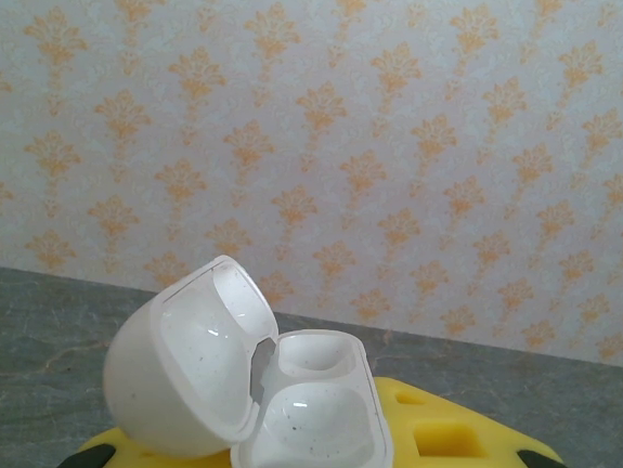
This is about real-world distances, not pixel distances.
the point at <14, 13> → the point at <474, 76> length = 49.3 cm
distant one of the point at <14, 13>, the point at <474, 76> = the point at <474, 76>
the point at <291, 158> / the point at <100, 242> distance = 26.3 cm
the point at <100, 242> observed depth = 53.3 cm
Euclidean distance the point at <34, 171> to the point at <435, 346> = 57.5 cm
sensor-to-point at <34, 171> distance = 49.0 cm
nearest pick (the point at <435, 346>, the point at <10, 46>) = the point at <10, 46>
